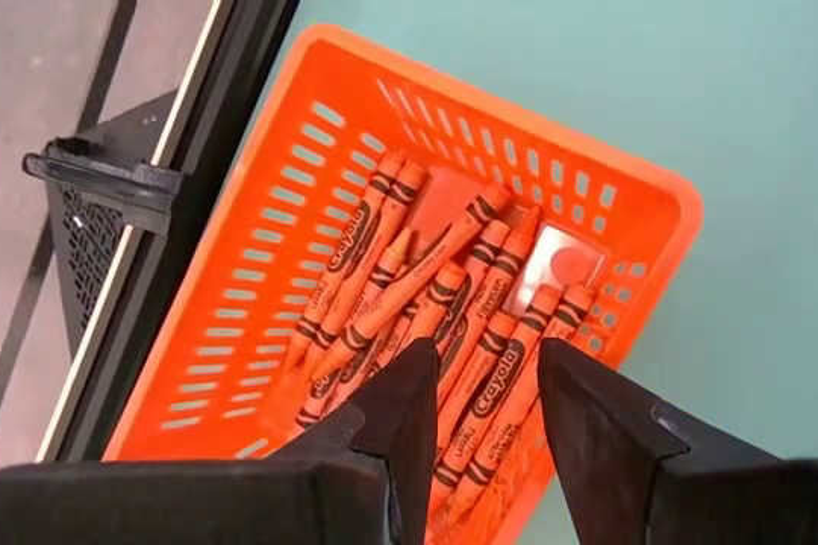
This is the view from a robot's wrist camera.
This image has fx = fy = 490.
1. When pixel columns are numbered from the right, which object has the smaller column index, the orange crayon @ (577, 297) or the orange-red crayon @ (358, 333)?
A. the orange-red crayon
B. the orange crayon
B
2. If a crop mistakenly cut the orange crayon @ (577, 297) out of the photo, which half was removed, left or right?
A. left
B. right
B
